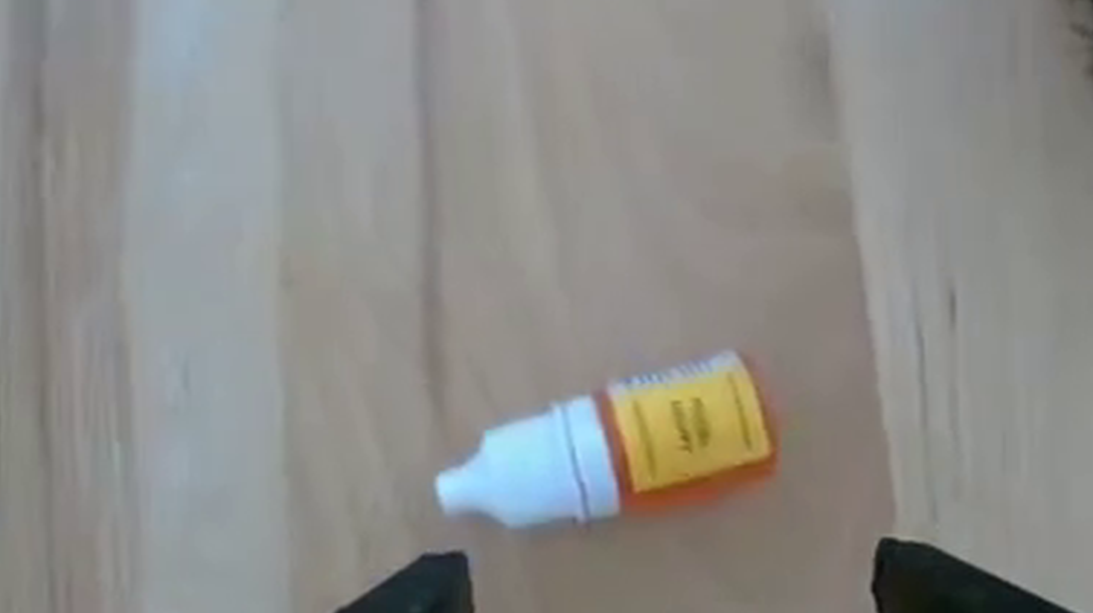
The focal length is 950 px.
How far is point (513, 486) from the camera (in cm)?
13.3
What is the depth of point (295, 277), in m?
0.147
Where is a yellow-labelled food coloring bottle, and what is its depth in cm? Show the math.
Position in the image: (652, 443)
Endpoints: (439, 501), (770, 411)
Span in pixels = √((770 − 439)² + (501 − 411)²) = 343 px
Real span ≈ 5.0 cm
Depth = focal length × real span ÷ span in pixels = 950 × 5.0 ÷ 343 = 13.8 cm
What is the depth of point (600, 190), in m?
0.148
